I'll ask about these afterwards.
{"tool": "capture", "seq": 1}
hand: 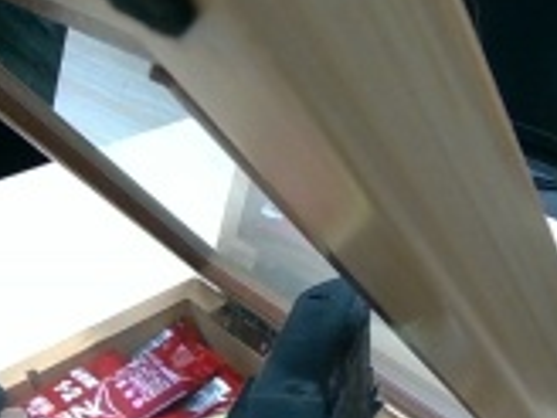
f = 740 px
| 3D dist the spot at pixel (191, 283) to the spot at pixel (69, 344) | 5.7 cm. |
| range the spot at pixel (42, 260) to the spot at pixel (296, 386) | 46.2 cm. |
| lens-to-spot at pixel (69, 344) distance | 31.2 cm. |
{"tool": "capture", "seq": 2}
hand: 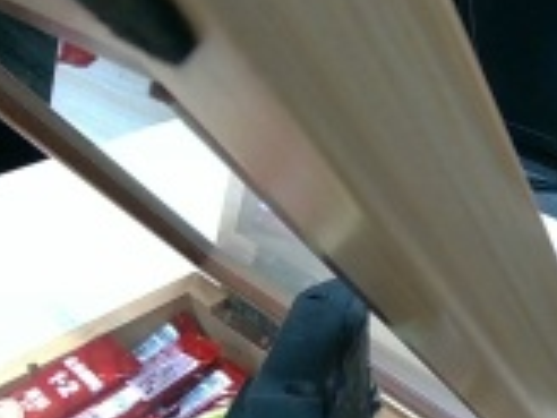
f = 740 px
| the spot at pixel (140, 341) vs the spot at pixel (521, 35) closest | The spot at pixel (140, 341). |
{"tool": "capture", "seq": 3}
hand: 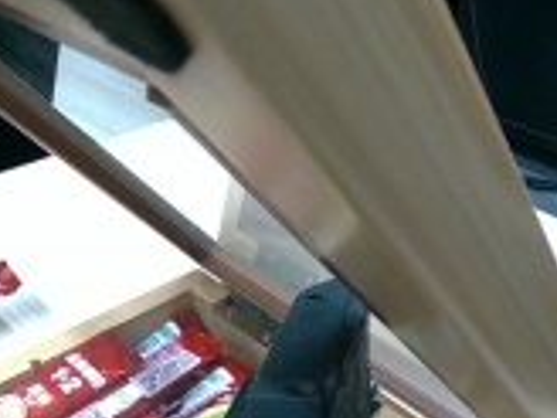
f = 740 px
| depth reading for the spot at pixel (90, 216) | 55.0 cm. |
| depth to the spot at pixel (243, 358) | 30.7 cm. |
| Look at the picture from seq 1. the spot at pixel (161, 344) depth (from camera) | 30.7 cm. |
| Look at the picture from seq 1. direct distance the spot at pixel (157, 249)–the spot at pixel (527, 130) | 152.7 cm. |
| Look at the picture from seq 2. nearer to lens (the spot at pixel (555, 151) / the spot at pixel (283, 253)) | The spot at pixel (283, 253). |
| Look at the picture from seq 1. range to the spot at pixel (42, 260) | 51.1 cm. |
